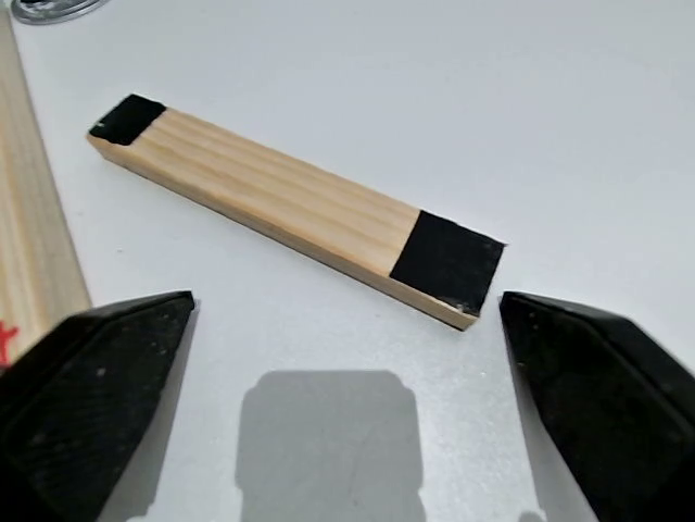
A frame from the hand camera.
* **the loose crossbar at pixel (294, 201)_width:** 2.8cm
